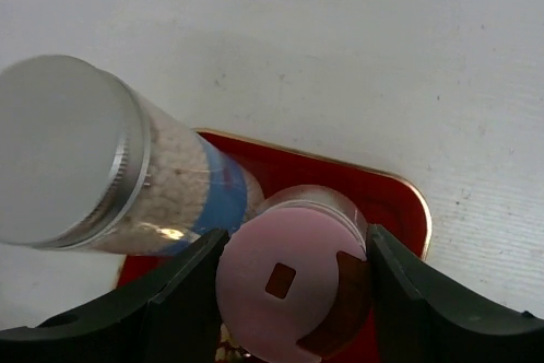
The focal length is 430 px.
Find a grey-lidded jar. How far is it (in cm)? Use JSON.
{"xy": [73, 163], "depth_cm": 11.9}
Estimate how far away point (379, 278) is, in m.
0.117
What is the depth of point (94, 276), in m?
0.276
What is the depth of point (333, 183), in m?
0.254
